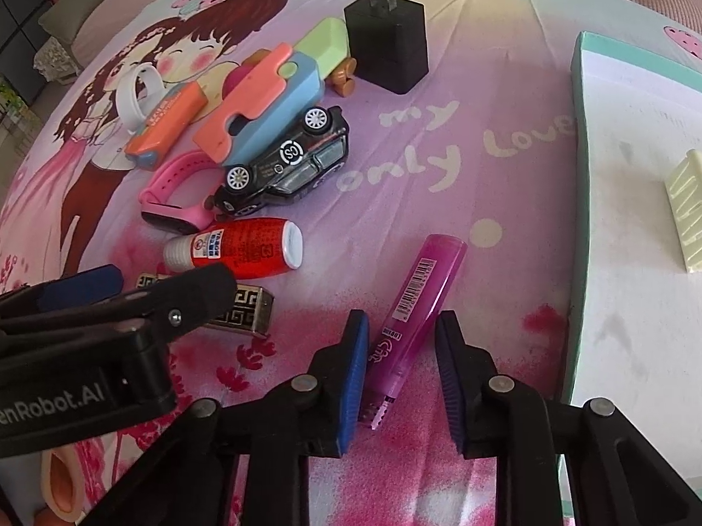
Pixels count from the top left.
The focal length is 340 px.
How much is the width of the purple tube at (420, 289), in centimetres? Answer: 1.5 cm
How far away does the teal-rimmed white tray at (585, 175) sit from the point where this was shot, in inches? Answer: 4.7 in
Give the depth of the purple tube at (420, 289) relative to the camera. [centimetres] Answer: 12.1 cm
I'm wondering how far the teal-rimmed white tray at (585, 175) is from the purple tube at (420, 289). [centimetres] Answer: 8.0 cm
